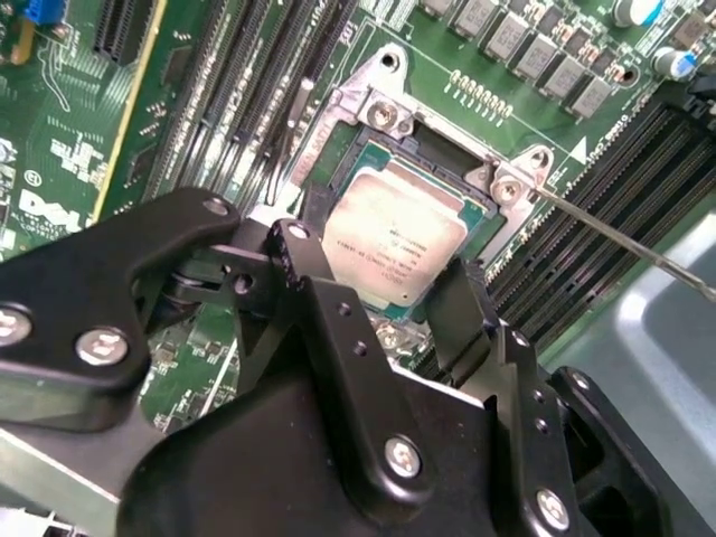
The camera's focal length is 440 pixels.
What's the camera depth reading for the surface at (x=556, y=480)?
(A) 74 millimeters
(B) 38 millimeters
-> (A) 74 millimeters
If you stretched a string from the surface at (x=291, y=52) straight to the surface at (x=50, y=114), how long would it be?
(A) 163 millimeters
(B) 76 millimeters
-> (B) 76 millimeters
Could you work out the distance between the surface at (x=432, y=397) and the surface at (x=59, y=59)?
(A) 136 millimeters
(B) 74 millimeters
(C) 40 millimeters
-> (A) 136 millimeters
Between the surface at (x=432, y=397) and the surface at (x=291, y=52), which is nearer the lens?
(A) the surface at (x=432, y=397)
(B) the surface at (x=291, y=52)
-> (A) the surface at (x=432, y=397)
